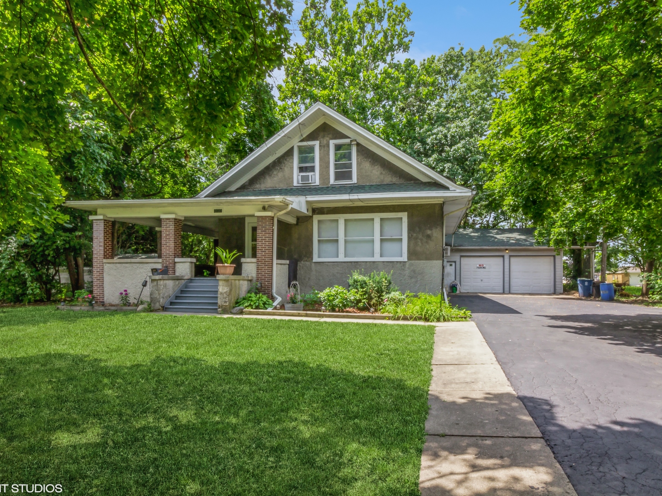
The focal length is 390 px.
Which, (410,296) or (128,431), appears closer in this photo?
(128,431)

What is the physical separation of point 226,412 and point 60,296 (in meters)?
14.5

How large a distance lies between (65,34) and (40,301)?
1313cm

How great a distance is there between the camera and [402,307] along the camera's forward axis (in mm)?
10124

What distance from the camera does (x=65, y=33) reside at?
578 centimetres

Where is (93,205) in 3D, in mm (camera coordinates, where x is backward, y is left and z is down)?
(-12170, 7281, -1321)

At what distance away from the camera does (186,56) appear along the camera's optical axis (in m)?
5.12

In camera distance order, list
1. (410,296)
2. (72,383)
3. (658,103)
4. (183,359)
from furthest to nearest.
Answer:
(410,296) > (658,103) > (183,359) > (72,383)

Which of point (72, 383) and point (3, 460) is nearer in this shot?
point (3, 460)

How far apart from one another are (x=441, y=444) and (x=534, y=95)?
341 inches

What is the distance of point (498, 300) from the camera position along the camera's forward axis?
55.3 feet

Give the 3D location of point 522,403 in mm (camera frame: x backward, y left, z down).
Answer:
(-4035, -2010, 1639)

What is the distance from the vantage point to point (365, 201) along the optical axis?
12.2 meters

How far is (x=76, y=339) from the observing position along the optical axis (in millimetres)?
7318

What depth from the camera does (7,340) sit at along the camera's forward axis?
7270 millimetres

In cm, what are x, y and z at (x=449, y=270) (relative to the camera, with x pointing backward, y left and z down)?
(-2309, -710, 133)

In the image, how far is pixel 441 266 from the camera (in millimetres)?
12095

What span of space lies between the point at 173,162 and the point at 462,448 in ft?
66.9

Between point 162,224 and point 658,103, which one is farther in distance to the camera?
point 162,224

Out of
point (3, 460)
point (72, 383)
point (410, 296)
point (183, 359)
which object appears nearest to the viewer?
point (3, 460)

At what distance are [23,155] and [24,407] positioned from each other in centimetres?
416

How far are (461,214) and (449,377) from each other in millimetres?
10765

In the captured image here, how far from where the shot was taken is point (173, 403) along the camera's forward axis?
4.02 m
